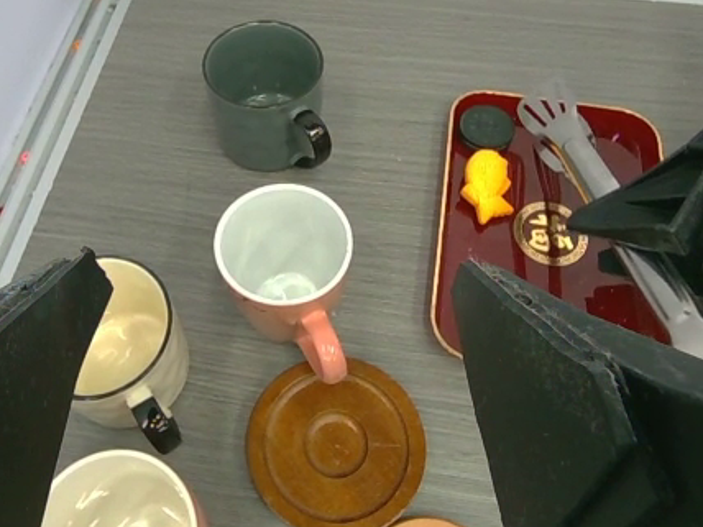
**tcp to the cream mug at pixel (x=122, y=389) along the approach axis, how far
Report lengths in cm. Number only.**
6.4

**In gripper-forward terms, how far away is the dark mug at pixel (x=261, y=66) from the tips? Report lengths in cm. Number only.**
33.8

**If I wanted my jaws lined up with the dark red tray at pixel (x=531, y=245), how far would I slide sideways? Report lengths in cm. Number only. Use signs: + is left.**
-18.6

**From the fingertips, how far forward (along the gripper axis) is the dark red tray at pixel (x=531, y=245)? Report lengths in cm. Number only.**
20.1

**Tell me whether the cream mug at pixel (x=122, y=389) is left or right of the end effector.**
left

**Sideways adjustment for the dark mug at pixel (x=261, y=66)? Report lengths in cm. Number only. Count left as positive.**
1.7

